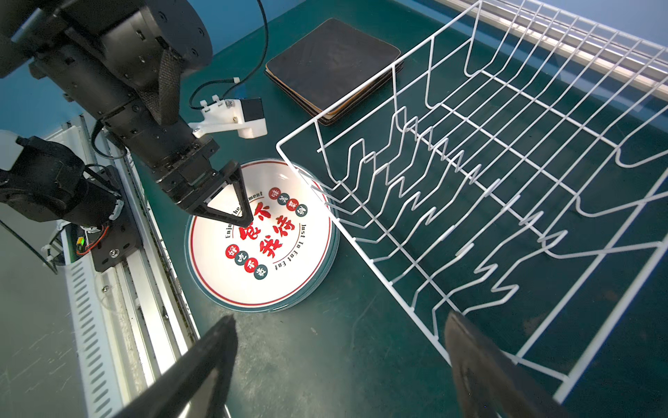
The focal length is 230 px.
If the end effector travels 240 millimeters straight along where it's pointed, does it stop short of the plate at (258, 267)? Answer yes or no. no
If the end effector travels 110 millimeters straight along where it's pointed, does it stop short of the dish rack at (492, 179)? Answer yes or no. yes
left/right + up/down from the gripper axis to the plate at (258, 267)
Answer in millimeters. left: 104 millimeters; down: 146 millimeters
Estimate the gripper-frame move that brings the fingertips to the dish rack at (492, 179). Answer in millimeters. right: 239 millimeters; down: 56 millimeters; forward: 256 millimeters
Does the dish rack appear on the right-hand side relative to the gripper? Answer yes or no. yes
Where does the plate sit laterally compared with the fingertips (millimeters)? left: 104 millimeters
